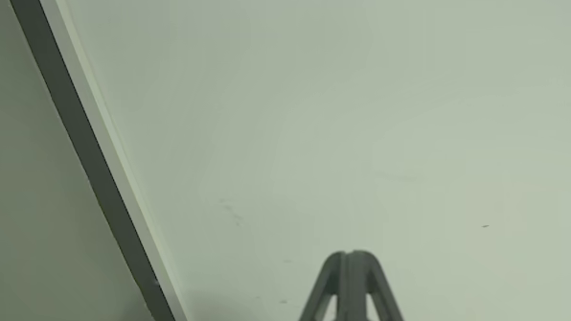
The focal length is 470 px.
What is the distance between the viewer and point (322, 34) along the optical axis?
590 millimetres

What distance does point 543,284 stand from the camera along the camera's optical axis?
0.65m

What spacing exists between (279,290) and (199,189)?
210 mm

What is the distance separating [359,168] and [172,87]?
26.6 cm

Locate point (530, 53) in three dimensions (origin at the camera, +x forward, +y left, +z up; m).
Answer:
(0.548, -0.290, 0.129)

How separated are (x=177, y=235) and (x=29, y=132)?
0.24 metres

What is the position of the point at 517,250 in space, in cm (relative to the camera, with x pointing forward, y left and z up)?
(63.7, -34.1, -12.8)

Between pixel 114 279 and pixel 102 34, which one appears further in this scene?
pixel 114 279

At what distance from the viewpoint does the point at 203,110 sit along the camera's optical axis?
0.66 metres

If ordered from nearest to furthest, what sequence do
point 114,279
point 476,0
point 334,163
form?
point 476,0 → point 334,163 → point 114,279

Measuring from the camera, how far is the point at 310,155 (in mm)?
650

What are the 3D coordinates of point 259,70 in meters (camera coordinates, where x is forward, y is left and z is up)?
(0.621, 0.030, 0.110)

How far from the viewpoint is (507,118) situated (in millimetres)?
579

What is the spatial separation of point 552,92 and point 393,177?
22.4 cm

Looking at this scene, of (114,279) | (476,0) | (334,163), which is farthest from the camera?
(114,279)

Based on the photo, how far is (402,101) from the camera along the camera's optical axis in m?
0.60

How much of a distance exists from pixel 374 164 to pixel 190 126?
25.5 centimetres

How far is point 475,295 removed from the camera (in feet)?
2.23

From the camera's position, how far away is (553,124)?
568 millimetres

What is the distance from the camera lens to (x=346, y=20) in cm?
57.8

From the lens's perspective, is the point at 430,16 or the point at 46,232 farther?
the point at 46,232

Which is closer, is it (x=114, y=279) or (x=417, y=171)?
(x=417, y=171)

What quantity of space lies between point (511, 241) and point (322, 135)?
0.31m
